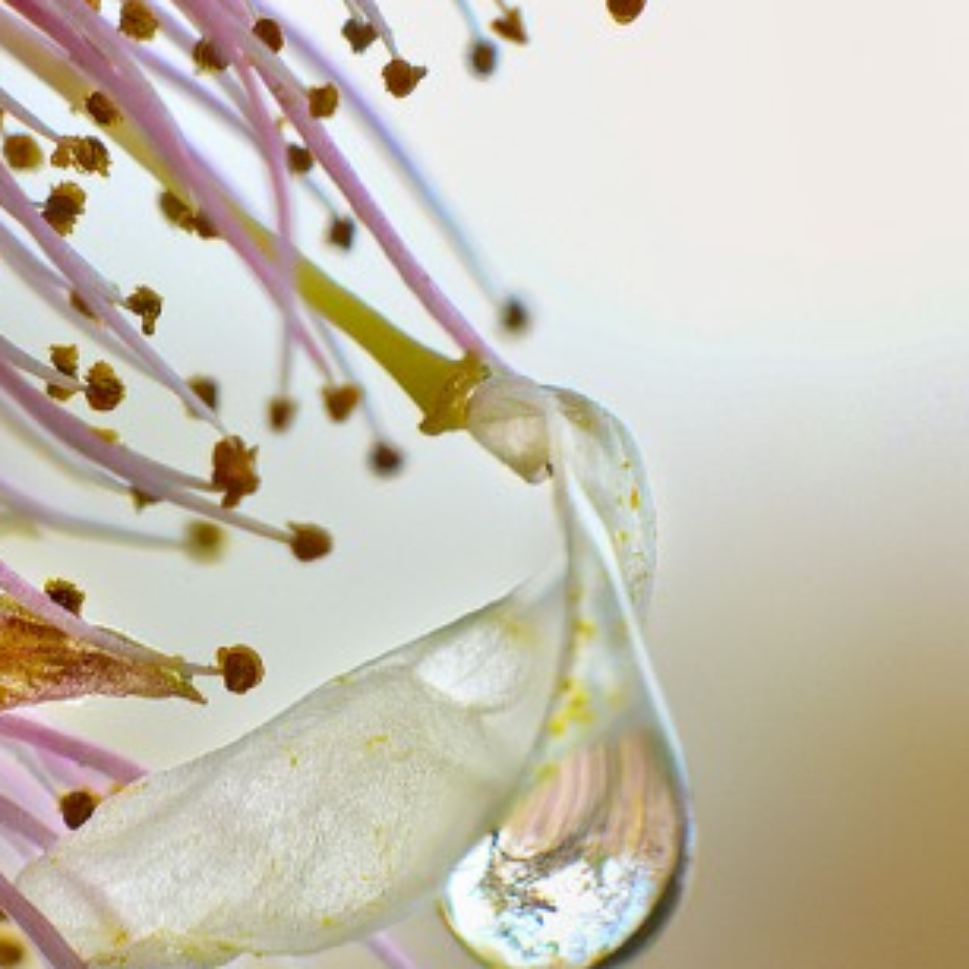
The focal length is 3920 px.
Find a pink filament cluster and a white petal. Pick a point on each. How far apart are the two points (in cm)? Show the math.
Pink filament cluster: pixel (168, 137), depth ≈ 6.4 cm
White petal: pixel (383, 743), depth ≈ 5.7 cm
Difference across the image ≈ 1.0 cm
Depth difference = 6.4 - 5.7 = 0.7 cm
Distance = √(difference across the image² + depth difference²) = √(1.0² + 0.7²) = 1.2 cm
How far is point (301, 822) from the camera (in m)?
0.058
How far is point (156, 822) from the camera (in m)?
0.059
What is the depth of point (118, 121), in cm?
6.6
